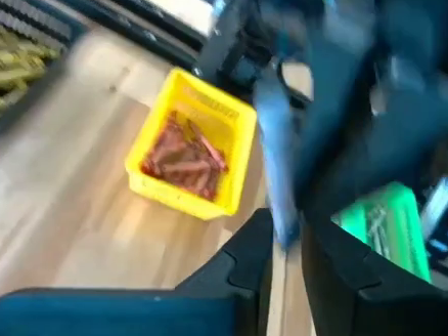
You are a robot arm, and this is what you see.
[request] To approach the green tray at [381, 220], should a gripper at the image's centre head right or left in the picture?
[reply] right
[request] Which side of the photo is the green tray at [381, 220] not on, right or left?
[reply] left
